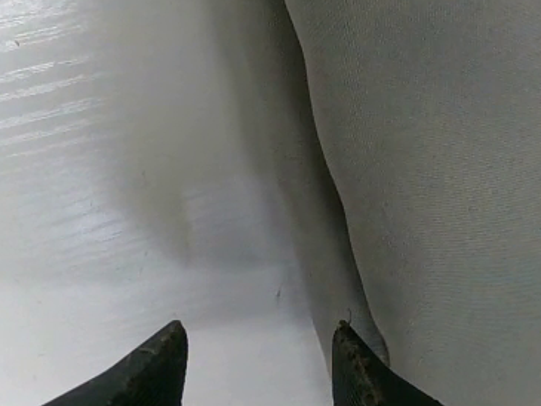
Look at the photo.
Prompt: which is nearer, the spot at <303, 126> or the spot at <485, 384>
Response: the spot at <303, 126>

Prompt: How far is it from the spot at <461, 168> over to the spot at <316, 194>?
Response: 1.5in

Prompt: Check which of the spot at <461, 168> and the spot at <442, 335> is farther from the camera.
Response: the spot at <442, 335>

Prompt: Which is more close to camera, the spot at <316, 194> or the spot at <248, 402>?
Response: the spot at <316, 194>

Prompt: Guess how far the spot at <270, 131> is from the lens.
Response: 5.6in

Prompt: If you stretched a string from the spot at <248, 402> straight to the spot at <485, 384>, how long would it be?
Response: 3.3in

